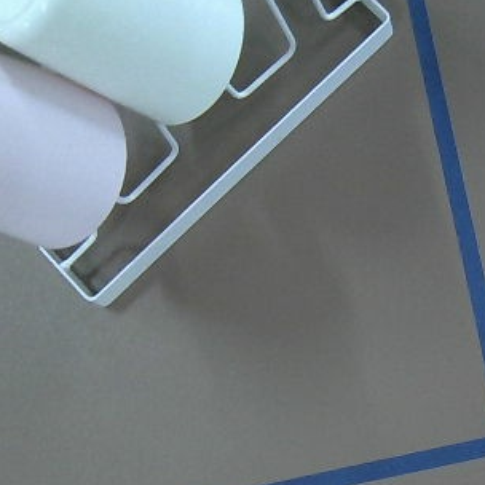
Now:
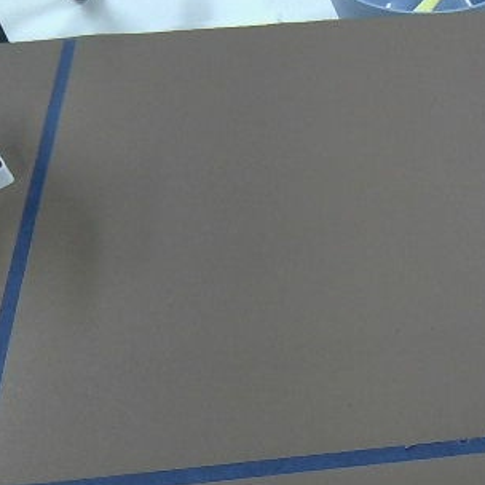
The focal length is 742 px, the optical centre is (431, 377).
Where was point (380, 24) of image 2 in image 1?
out of view
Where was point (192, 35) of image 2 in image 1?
out of view
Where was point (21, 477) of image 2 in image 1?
out of view
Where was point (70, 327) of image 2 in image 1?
out of view
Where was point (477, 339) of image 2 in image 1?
out of view
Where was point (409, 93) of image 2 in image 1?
out of view
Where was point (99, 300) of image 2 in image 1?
out of view
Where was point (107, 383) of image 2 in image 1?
out of view
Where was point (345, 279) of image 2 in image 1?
out of view
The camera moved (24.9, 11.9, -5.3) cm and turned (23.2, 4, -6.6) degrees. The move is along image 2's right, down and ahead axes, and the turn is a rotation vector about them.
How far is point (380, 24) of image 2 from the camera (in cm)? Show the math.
In image 1: out of view, so can't triangulate
Estimated depth ≈ 60.9 cm
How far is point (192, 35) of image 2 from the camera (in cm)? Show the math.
In image 1: out of view, so can't triangulate
Estimated depth ≈ 60.0 cm
